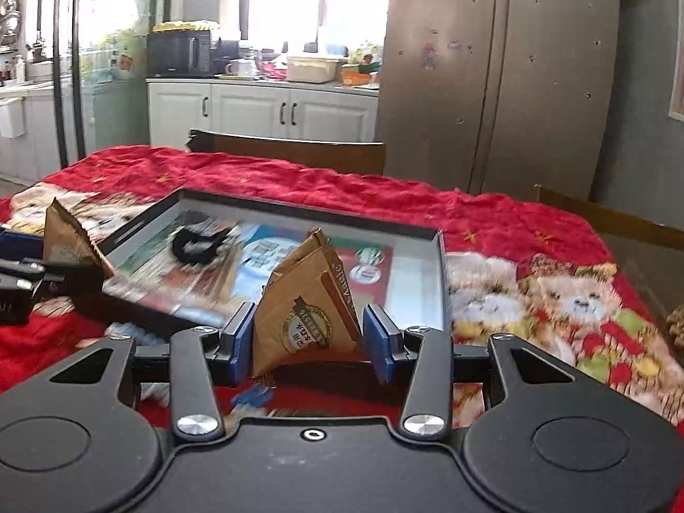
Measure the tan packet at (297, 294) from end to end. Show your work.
Real span ≈ 3.6 cm
Opposite edges: (291, 253), (307, 361)
Span in pixels = √((307 - 291)² + (361 - 253)²) = 109 px
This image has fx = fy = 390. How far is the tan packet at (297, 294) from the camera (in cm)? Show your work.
Depth = focal length × real span / span in pixels = 390 × 3.6 / 109 = 12.9 cm
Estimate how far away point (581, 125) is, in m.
1.160
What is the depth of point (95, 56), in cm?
174.9
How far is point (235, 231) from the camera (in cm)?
43.7
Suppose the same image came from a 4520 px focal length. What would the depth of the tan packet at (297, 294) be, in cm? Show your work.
Depth = focal length × real span / span in pixels = 4520 × 3.6 / 109 = 149.3 cm
